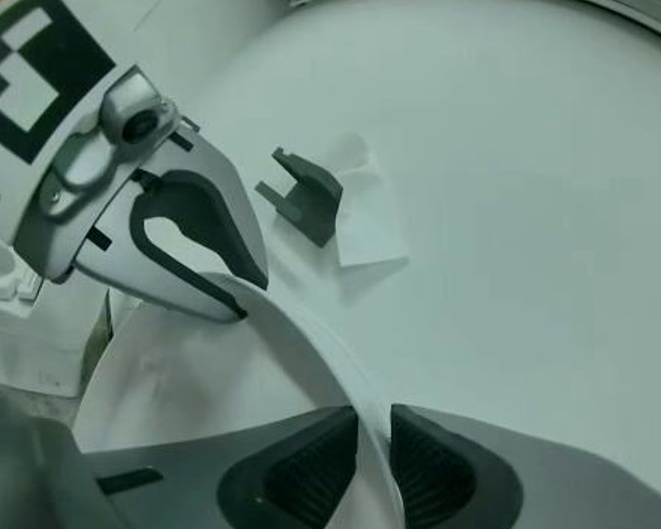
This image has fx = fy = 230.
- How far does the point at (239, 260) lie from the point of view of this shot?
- 15.7 cm
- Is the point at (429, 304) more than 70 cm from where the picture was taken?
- no
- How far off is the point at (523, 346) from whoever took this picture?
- 20.4 cm
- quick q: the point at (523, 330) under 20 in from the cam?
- yes
